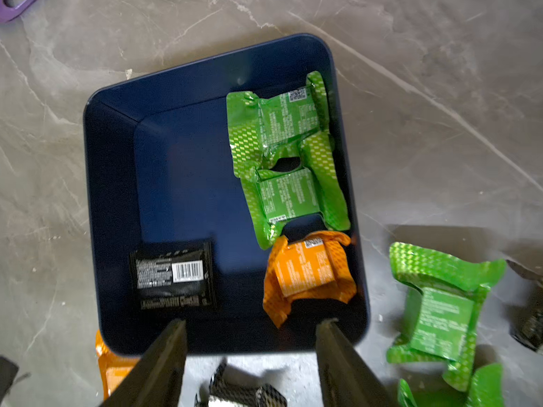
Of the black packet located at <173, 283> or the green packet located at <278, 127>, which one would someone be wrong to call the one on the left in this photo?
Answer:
The green packet.
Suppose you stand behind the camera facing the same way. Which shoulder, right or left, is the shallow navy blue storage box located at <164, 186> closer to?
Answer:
Left.
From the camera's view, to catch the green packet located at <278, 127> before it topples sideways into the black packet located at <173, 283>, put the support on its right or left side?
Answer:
Left.
